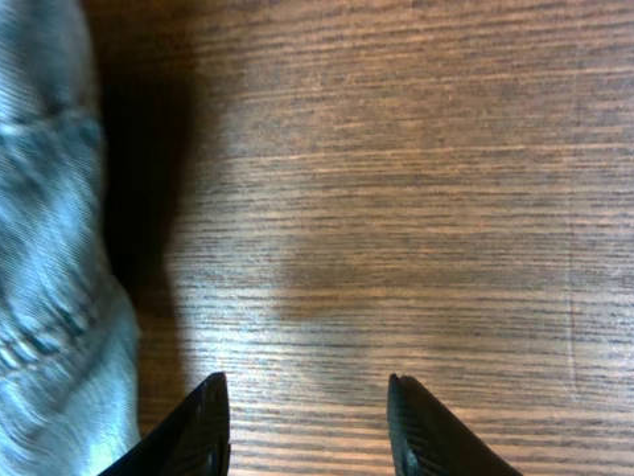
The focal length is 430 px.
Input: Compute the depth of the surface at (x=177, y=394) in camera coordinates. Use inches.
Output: About 5.0 inches.
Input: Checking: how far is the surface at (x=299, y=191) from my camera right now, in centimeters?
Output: 10.1 centimeters or so.
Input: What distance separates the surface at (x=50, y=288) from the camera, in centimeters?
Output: It's 9.4 centimeters away.
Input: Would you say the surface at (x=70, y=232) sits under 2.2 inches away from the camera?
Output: No.
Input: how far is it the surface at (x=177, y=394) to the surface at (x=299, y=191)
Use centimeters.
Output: 7.4 centimeters or so.
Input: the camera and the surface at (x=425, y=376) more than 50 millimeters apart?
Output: Yes.
